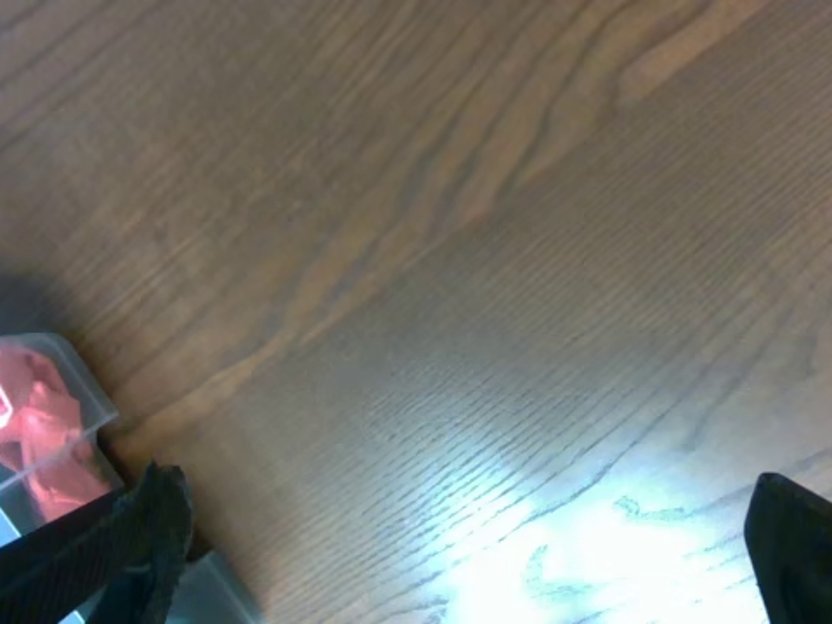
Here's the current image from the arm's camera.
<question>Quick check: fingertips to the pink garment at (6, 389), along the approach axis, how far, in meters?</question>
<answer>0.169 meters</answer>
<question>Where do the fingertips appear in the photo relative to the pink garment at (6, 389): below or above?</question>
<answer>Below</answer>
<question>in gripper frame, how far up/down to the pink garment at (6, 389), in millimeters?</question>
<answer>Down 84 millimeters</answer>
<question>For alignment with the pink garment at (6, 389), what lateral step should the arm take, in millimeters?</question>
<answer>Left 238 millimeters</answer>
